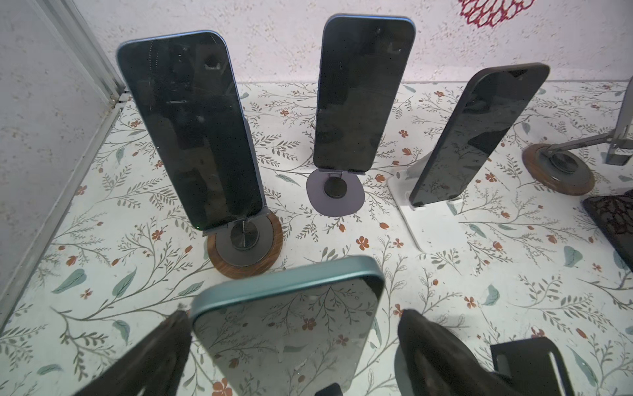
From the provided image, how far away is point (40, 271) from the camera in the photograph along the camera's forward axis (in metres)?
0.26

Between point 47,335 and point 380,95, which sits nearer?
point 380,95

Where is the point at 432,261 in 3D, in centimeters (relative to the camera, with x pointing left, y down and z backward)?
(-16.6, 7.6, -27.2)

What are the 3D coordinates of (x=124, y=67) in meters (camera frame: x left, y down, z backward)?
(0.112, -0.078, -0.144)

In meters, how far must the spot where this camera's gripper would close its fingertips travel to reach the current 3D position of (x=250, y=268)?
0.17

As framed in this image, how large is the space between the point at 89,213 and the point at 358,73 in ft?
1.21

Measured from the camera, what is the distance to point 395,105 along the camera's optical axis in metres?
0.42

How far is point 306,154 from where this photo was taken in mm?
357

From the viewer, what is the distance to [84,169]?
13.14 inches

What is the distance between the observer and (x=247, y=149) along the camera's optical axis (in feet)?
0.63

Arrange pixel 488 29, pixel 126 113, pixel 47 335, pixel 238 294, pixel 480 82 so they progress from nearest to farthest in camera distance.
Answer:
1. pixel 238 294
2. pixel 480 82
3. pixel 47 335
4. pixel 126 113
5. pixel 488 29

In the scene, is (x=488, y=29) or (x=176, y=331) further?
(x=488, y=29)

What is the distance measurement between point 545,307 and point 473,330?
0.09 m

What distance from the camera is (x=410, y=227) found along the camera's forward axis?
28.7 centimetres

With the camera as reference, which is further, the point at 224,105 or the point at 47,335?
the point at 47,335

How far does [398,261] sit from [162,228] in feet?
0.99

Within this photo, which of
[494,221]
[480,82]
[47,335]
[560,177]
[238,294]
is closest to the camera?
[238,294]

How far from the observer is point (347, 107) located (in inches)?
8.46

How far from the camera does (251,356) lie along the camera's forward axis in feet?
0.32

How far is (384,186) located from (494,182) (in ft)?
0.56

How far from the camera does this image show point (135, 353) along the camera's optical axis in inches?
2.45

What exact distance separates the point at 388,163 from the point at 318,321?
309 mm

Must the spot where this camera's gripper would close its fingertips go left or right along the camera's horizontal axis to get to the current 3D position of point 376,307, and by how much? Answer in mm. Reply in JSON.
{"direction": "right", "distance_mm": 33}

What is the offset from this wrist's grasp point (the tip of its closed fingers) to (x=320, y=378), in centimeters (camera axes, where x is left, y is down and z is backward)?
(-1.6, 5.6, -4.5)

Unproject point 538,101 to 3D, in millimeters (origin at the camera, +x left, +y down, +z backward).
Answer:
(-476, -174, -436)

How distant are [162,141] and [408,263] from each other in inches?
11.19

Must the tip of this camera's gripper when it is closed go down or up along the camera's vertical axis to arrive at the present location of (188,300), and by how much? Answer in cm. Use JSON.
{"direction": "down", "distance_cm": 5.7}
